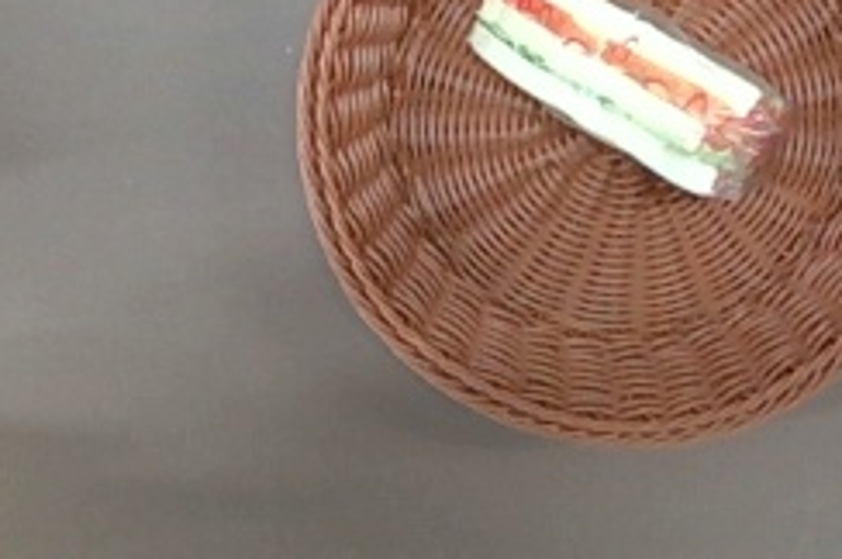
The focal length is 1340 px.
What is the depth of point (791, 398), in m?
0.60
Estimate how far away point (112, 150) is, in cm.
64.6
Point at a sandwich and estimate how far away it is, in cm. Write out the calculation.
Position in the image: (622, 74)
Endpoints: (585, 130), (651, 21)
Size in the image = sqrt((651 - 585)^2 + (130 - 21)^2) = 127 px
Actual size: about 5.1 cm
Distance from the camera = focal length * actual size / size in the image = 1340 * 5.1 / 127 = 53.8 cm
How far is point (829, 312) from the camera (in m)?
0.61
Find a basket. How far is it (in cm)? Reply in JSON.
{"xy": [419, 222], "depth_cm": 63.2}
